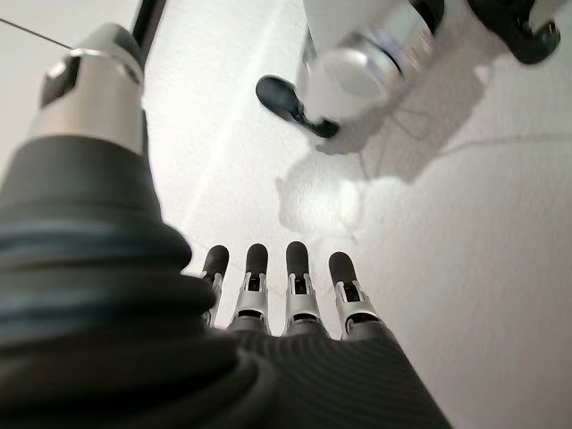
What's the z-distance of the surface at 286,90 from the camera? Seen from the camera, the surface at 286,90 lies at a depth of 0.540 meters.
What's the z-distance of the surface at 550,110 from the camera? Seen from the camera, the surface at 550,110 lies at a depth of 0.524 meters.
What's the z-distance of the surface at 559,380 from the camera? Seen from the camera, the surface at 559,380 lies at a depth of 0.551 meters.
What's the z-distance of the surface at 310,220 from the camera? Seen from the camera, the surface at 310,220 lies at a depth of 0.593 meters.
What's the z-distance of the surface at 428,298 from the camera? Seen from the camera, the surface at 428,298 lies at a depth of 0.575 meters.
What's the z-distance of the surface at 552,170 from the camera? Seen from the camera, the surface at 552,170 lies at a depth of 0.529 meters.
